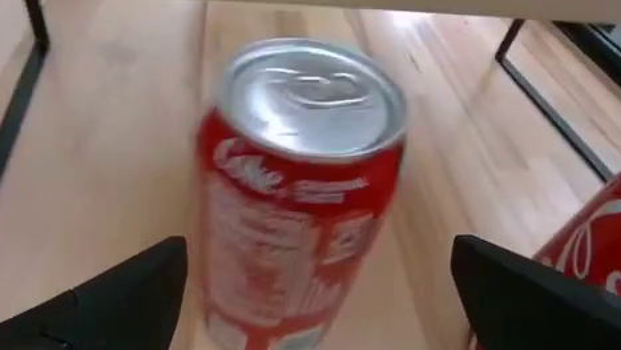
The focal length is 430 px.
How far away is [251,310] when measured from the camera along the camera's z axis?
6.03 inches

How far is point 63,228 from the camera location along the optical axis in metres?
0.206

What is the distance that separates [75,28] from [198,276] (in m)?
0.242

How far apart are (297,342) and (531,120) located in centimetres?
29.0

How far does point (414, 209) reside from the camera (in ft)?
0.876

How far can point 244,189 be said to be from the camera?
11.4 cm

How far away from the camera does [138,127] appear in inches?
10.48

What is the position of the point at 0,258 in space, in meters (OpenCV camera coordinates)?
(-0.145, 0.039, 0.189)

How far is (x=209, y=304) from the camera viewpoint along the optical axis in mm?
170

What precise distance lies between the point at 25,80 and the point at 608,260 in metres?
0.326

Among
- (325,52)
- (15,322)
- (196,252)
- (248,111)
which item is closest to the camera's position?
(15,322)

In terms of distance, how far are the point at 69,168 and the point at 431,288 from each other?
21.0 centimetres

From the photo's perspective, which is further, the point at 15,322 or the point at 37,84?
the point at 37,84

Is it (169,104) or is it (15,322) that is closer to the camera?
(15,322)

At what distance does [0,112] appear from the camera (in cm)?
25.0

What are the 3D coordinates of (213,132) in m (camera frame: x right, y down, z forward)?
(-0.027, -0.012, 0.116)

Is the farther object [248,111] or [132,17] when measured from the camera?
[132,17]

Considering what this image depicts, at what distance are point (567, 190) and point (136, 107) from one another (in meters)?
0.303

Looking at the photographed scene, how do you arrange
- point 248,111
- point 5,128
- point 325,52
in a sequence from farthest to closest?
1. point 5,128
2. point 325,52
3. point 248,111

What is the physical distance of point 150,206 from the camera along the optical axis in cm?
22.6

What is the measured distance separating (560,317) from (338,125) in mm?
66

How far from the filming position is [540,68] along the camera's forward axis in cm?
42.8

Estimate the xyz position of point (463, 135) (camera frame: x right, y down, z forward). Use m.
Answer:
(0.115, -0.030, 0.331)
